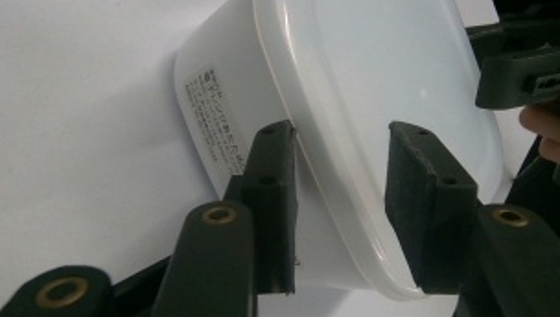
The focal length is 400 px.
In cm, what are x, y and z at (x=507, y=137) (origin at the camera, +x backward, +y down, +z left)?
(-38.3, -2.2, -22.9)

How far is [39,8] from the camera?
12.4 cm

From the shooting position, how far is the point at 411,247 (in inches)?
3.31

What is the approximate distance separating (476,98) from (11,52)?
0.556ft

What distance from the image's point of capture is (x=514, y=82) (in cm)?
16.0

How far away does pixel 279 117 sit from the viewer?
0.104 metres

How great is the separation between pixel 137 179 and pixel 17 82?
0.041 meters

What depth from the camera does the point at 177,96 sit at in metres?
0.140

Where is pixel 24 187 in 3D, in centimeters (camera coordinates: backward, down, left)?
(-11.2, 0.8, 6.7)

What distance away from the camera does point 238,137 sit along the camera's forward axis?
0.117m

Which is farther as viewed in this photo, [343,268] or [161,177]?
[161,177]

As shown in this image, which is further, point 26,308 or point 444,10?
point 444,10

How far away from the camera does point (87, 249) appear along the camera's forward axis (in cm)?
11.8

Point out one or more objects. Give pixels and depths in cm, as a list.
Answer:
- container (367,63): 12.2 cm

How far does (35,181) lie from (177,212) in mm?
42

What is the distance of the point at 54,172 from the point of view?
0.384 ft

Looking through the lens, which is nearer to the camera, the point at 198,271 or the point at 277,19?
the point at 198,271

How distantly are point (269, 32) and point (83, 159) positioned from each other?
2.64 inches
